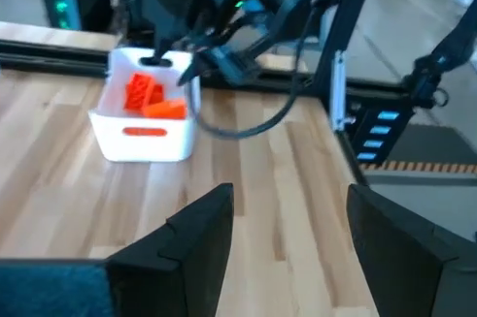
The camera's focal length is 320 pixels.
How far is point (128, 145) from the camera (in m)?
0.43
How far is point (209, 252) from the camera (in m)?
0.07
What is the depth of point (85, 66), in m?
0.58
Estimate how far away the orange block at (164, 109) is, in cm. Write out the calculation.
Real size ~ 6.8 cm
Opposite edges: (143, 109), (187, 109)
Size in pixels = 187 - 143 = 44 px
Distance = focal length * real size / size in pixels = 320 * 6.8 / 44 = 49.5 cm
